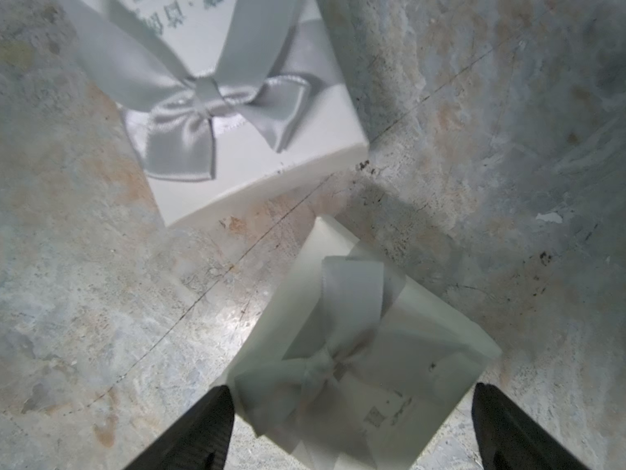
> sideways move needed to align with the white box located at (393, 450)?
right: 15 mm
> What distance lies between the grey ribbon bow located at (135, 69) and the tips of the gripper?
122 mm
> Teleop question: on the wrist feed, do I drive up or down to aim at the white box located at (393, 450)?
down
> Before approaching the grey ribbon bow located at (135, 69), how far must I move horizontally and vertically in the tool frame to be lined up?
left: 68 mm, up: 95 mm
